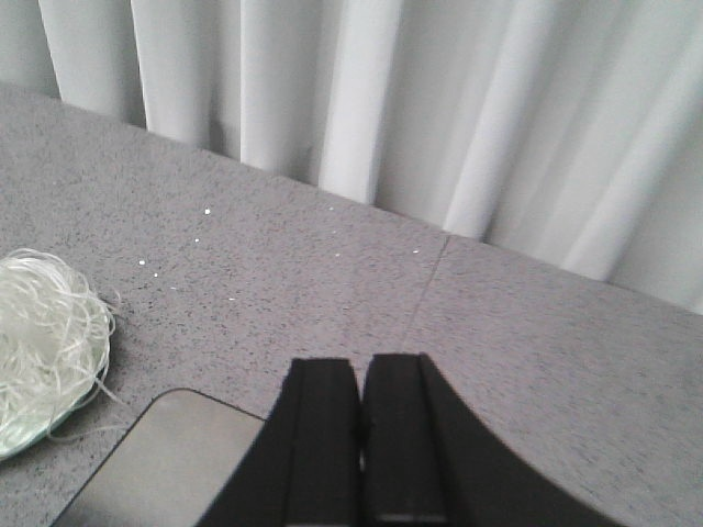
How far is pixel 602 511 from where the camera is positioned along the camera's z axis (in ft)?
1.231

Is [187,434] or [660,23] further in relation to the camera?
[660,23]

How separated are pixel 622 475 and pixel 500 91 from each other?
1.086 feet

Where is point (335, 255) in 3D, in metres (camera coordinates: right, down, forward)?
(-0.013, 0.005, 0.545)

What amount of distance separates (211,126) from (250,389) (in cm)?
38.9

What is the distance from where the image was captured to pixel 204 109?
0.661m

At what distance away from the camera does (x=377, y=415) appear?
9.2 centimetres

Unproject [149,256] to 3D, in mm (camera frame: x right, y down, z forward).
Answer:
(-186, 5, 511)

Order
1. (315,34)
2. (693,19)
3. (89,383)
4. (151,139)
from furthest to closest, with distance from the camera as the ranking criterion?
(151,139), (315,34), (693,19), (89,383)

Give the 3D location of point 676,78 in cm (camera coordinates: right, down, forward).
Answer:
(26.5, -13.9, 44.1)

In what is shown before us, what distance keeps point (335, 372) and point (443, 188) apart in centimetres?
51.6

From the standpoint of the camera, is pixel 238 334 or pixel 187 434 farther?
pixel 238 334

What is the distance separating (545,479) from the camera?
7.2cm

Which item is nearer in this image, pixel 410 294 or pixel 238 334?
pixel 238 334

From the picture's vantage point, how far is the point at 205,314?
46.6cm

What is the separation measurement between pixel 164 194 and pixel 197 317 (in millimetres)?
185

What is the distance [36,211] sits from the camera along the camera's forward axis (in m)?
0.541

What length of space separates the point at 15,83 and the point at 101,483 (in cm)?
61.7

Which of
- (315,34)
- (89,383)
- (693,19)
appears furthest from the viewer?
(315,34)

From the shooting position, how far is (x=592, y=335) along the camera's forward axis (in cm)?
50.5

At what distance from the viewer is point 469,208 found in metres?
0.573

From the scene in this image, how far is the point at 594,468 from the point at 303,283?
27.9 cm

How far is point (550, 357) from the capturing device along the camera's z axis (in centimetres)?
47.8
